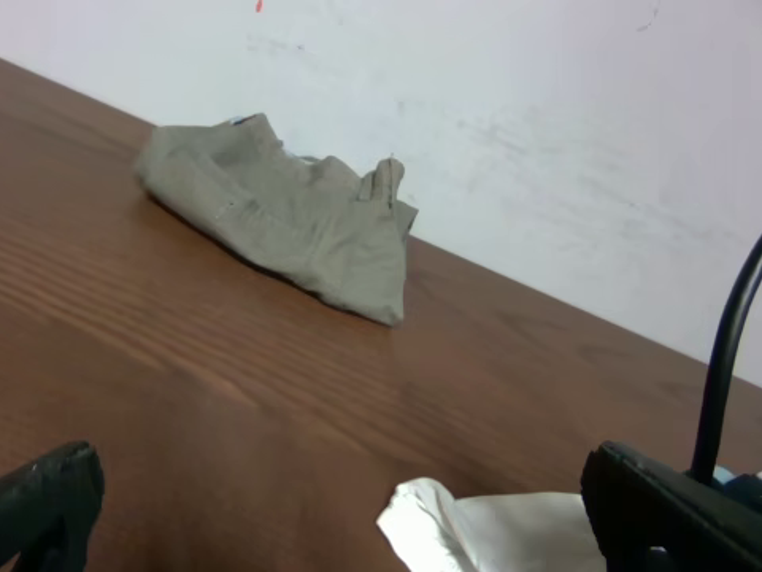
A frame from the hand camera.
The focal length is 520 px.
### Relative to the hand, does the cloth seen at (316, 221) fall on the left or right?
Left.

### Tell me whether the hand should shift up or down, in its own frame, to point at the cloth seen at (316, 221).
Down.

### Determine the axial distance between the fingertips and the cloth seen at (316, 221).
14.6 inches.

